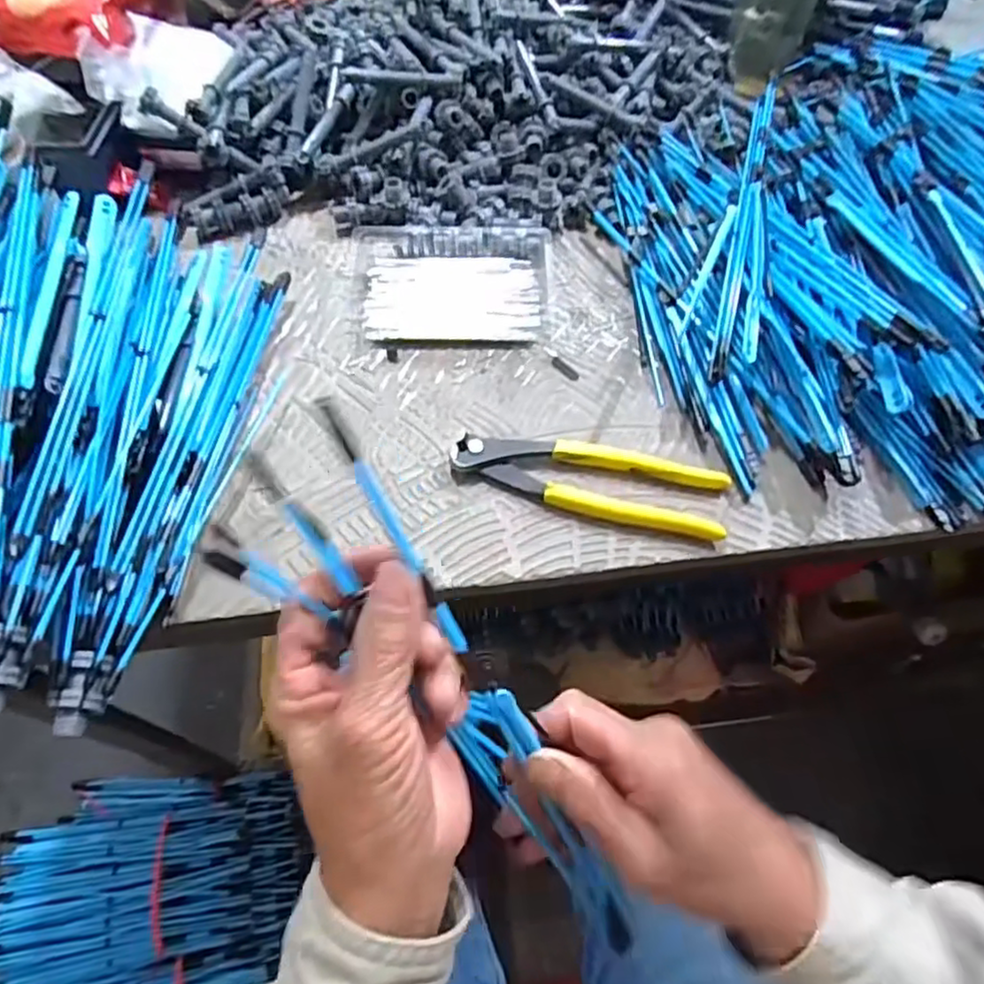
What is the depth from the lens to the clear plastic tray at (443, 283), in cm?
49.3
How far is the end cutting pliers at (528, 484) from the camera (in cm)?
41.0
